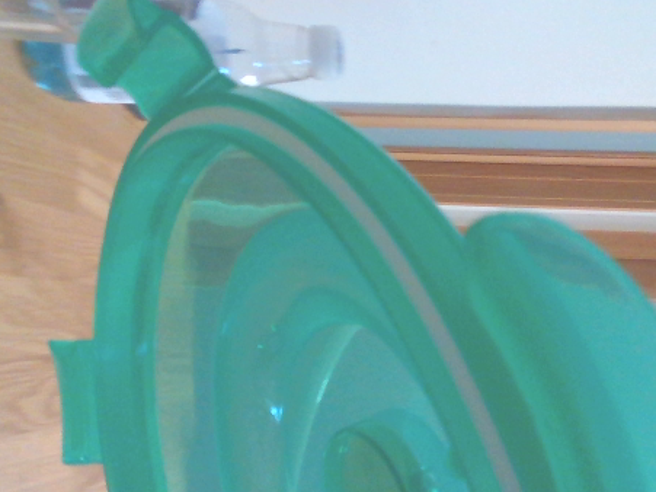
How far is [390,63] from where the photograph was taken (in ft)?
3.587

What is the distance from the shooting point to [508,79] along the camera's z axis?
110.9cm

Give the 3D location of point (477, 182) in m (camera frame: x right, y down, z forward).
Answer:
(0.343, -0.145, 2.010)

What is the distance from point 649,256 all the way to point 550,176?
0.322 m

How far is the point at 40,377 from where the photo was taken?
593 millimetres

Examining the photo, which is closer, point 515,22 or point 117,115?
point 117,115

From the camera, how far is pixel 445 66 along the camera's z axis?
1.091m

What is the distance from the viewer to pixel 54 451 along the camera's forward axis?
0.613 metres

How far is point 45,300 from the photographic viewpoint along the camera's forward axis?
59.9cm

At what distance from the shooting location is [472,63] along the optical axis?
1.078m

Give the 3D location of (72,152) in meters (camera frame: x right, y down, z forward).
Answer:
(-0.181, -0.066, 0.630)

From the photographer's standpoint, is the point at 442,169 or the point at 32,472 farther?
the point at 442,169

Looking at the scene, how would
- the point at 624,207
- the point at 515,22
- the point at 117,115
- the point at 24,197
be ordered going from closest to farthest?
1. the point at 24,197
2. the point at 117,115
3. the point at 515,22
4. the point at 624,207

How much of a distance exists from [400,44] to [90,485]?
0.623 meters

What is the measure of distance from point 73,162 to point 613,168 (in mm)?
1555

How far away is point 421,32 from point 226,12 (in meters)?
0.526

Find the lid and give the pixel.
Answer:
[361, 379]

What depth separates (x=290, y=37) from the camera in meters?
0.543
